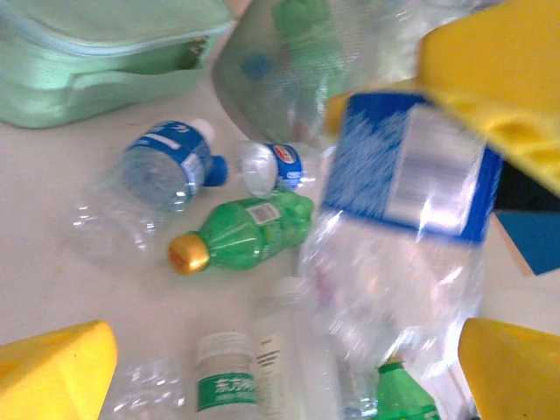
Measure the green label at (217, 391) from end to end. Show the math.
True size ≈ 3.7 cm
Endpoints: (197, 394), (254, 387)
Size in pixels = √((254 - 197)² + (394 - 387)²) = 57 px
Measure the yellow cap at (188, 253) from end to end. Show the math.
True size ≈ 3.0 cm
Endpoints: (169, 260), (207, 247)
Size in pixels = √((207 - 169)² + (260 - 247)²) = 40 px
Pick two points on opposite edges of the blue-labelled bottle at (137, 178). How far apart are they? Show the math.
True size ≈ 5.5 cm
Endpoints: (119, 157), (168, 213)
Size in pixels = √((168 - 119)² + (213 - 157)²) = 74 px
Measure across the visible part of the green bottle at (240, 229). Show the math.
True size ≈ 5.9 cm
Endpoints: (233, 201), (250, 268)
Size in pixels = √((250 - 233)² + (268 - 201)²) = 69 px
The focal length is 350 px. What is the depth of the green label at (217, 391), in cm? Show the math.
Distance from the camera = focal length · true size / size in pixels = 350 · 3.7 / 57 = 22.7 cm
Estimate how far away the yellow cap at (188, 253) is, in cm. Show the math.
Distance from the camera = focal length · true size / size in pixels = 350 · 3.0 / 40 = 26.2 cm
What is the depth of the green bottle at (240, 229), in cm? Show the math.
Distance from the camera = focal length · true size / size in pixels = 350 · 5.9 / 69 = 29.9 cm
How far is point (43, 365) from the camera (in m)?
0.068
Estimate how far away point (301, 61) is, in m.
0.366
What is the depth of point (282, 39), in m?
0.366
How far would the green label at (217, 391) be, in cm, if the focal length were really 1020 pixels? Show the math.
Distance from the camera = focal length · true size / size in pixels = 1020 · 3.7 / 57 = 66.2 cm
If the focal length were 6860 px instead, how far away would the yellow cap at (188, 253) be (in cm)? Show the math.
Distance from the camera = focal length · true size / size in pixels = 6860 · 3.0 / 40 = 514.5 cm
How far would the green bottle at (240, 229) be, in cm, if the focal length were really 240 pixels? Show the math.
Distance from the camera = focal length · true size / size in pixels = 240 · 5.9 / 69 = 20.5 cm
